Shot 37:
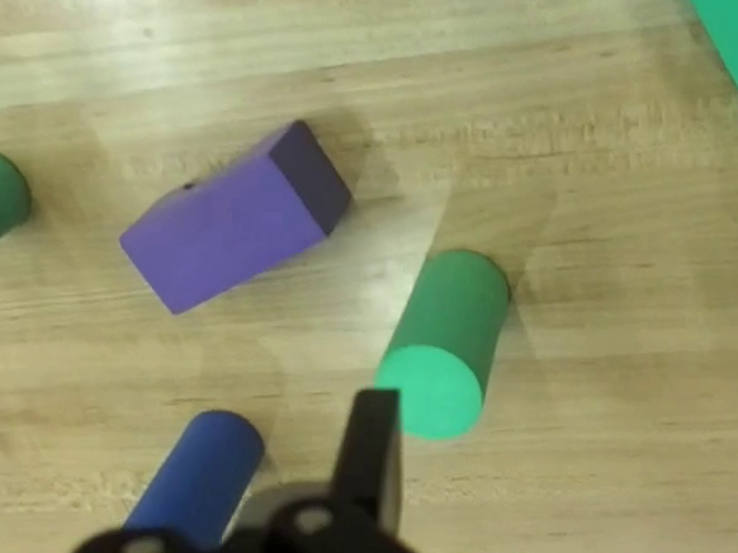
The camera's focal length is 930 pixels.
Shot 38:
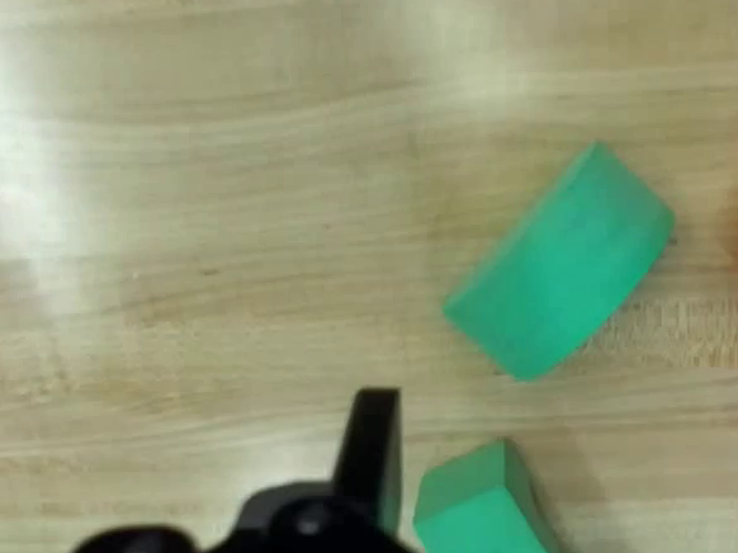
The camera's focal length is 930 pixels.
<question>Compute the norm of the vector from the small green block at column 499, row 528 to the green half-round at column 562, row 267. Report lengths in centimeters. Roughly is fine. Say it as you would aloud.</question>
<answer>ten centimetres</answer>
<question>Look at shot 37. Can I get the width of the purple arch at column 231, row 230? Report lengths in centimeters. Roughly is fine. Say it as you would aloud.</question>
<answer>four centimetres</answer>
